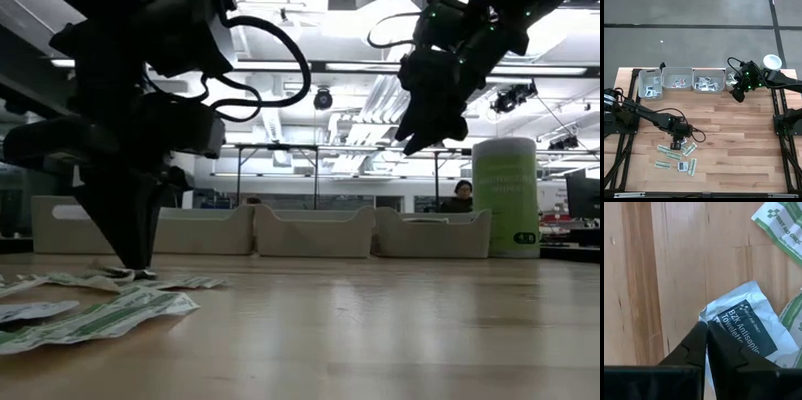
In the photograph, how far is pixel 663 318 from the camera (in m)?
0.084

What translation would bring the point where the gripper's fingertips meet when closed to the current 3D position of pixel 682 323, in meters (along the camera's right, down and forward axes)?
(-0.013, -0.009, -0.024)

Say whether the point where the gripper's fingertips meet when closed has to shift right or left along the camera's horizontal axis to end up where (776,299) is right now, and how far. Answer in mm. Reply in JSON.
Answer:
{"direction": "right", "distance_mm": 32}

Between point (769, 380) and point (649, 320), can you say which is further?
point (649, 320)

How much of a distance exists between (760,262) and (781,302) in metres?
0.022

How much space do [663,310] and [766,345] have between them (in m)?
0.053

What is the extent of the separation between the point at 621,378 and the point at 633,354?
0.058 metres

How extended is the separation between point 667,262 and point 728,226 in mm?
30

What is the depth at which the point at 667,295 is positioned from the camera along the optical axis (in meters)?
0.082

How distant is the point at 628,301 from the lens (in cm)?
8.0

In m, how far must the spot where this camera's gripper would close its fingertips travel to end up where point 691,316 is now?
0.028

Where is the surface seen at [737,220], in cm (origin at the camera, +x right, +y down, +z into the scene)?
(1.4, -3.4, 7.6)

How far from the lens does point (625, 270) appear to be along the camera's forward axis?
78mm

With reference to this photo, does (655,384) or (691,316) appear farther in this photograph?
(691,316)

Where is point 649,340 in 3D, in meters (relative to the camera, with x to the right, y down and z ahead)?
(-0.026, 0.019, 0.085)

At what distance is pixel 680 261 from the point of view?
0.255ft

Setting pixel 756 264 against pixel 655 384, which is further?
pixel 756 264

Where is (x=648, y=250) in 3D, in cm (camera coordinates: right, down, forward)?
(-2.3, -2.2, 7.6)

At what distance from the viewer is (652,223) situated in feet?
0.241

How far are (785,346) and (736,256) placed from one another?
5.0cm

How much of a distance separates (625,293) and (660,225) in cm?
3.4

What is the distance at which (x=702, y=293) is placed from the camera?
3.30 inches

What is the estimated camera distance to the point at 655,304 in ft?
0.268

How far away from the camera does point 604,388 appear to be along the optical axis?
0.033 m
